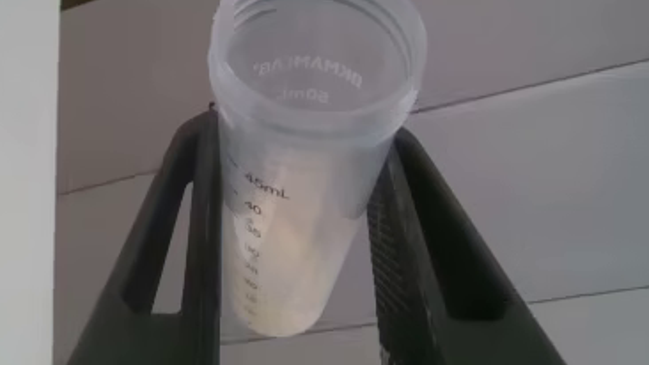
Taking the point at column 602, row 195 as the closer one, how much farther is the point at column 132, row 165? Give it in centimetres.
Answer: About 18.9 cm.
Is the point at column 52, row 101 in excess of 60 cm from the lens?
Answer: No.
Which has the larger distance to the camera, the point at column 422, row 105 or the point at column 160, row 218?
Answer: That would be the point at column 422, row 105.
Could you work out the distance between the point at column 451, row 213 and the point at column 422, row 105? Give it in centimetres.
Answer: They're about 111.4 cm apart.
